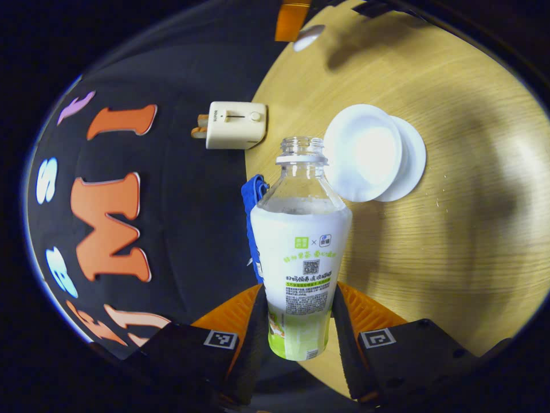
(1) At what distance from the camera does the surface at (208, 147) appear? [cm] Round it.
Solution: 50 cm.
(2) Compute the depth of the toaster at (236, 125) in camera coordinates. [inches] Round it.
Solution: The depth is 16 in.
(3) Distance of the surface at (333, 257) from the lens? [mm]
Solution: I'd say 90 mm.
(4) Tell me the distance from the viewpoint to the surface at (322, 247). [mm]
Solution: I'd estimate 85 mm.
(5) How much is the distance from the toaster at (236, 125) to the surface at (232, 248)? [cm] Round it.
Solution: Roughly 40 cm.
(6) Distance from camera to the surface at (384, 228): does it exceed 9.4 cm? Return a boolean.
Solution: true
